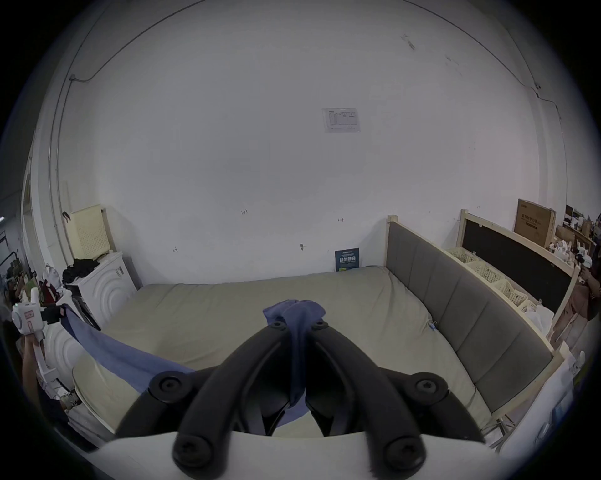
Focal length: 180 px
How far away from the viewer does the spot at pixel [291, 187] sit? Report lengths in inches. Roughly is fine. Leave out the unit.
42
Determine whether the spot at pixel [292, 258] is positioned at a distance of less than 30 inches from the camera. Reply YES or NO.
NO
How far is it from the spot at pixel [182, 223] over to the spot at pixel [291, 187]? Report lengths in inches. Roughly is fine. Leave out the unit.
32
Estimate the real-world distance between the spot at pixel [163, 219] and the spot at pixel [352, 203]. Report lengths in inches. Roughly is fine. Leave out the unit.
54
Not the pixel distance, the real one: how far is the spot at pixel [292, 258] from the spot at pixel [199, 202]? Report lengths in inches. Roughly is fine. Leave out the unit.
30
Depth estimate for the spot at pixel [163, 219], please. Report lengths in inches. Roughly is fine. Leave out the unit.
43
distance camera the spot at pixel [352, 203]
Report lengths in inches. Roughly is fine. Leave out the unit.
43
